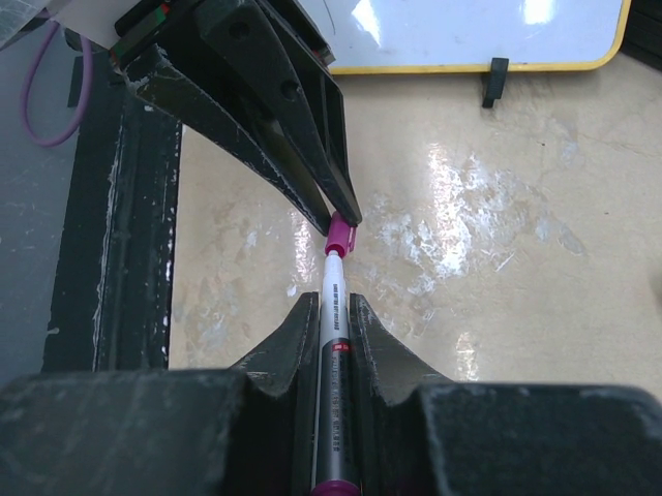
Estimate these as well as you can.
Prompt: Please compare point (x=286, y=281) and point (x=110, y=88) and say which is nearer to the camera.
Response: point (x=286, y=281)

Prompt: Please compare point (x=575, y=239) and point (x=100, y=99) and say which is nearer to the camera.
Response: point (x=575, y=239)

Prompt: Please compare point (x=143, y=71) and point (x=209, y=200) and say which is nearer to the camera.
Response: point (x=143, y=71)

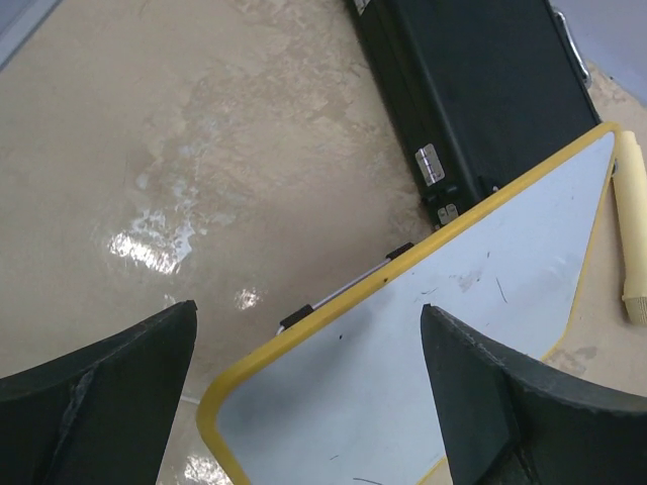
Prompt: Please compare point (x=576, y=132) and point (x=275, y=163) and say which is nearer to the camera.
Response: point (x=275, y=163)

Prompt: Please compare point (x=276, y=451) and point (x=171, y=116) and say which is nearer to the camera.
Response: point (x=276, y=451)

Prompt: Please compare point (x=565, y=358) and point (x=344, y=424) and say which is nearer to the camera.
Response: point (x=344, y=424)

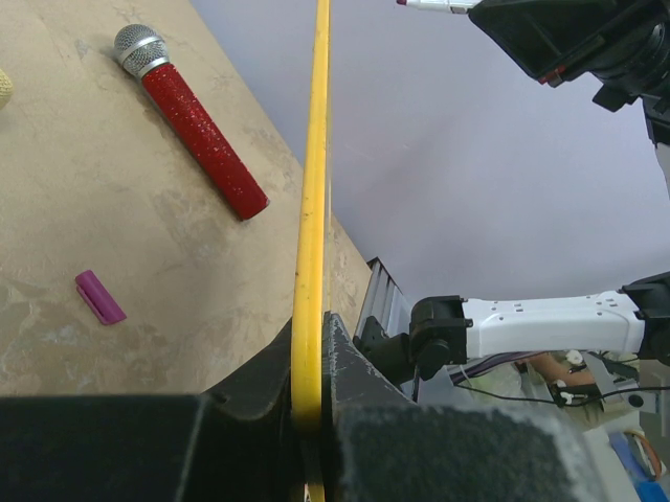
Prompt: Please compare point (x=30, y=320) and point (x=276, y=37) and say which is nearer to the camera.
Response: point (x=30, y=320)

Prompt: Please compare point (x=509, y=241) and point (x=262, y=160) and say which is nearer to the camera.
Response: point (x=262, y=160)

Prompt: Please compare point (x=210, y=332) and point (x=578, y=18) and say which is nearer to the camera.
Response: point (x=578, y=18)

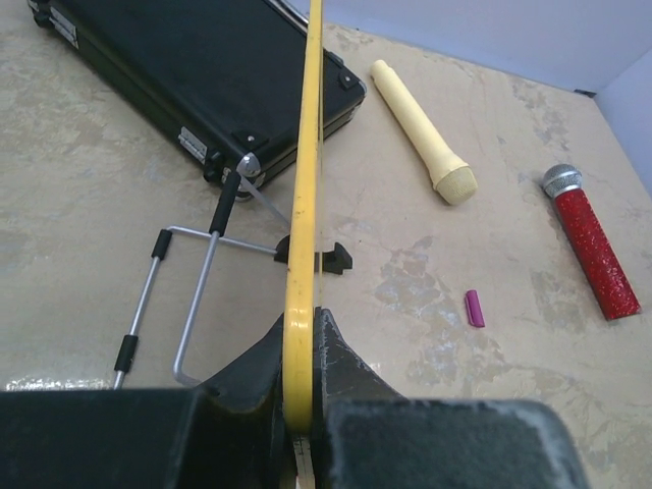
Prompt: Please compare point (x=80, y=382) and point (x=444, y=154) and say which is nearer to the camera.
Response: point (x=80, y=382)

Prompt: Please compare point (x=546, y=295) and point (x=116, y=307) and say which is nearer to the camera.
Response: point (x=116, y=307)

